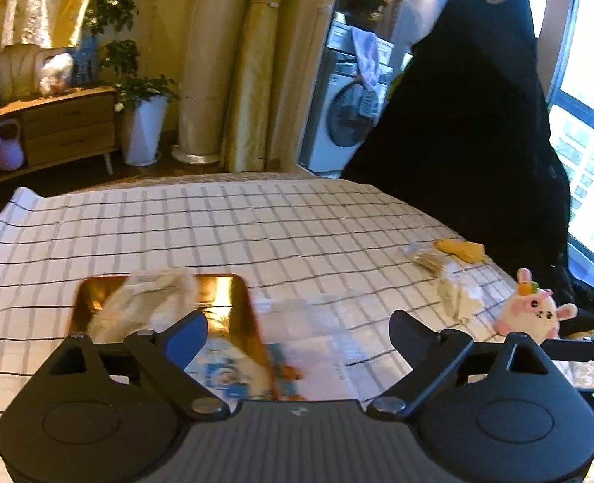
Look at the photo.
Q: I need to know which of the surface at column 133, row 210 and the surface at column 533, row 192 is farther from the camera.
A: the surface at column 533, row 192
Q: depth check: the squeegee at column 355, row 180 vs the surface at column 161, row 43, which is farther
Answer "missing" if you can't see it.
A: missing
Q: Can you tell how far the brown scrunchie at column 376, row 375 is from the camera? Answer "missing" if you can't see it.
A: missing
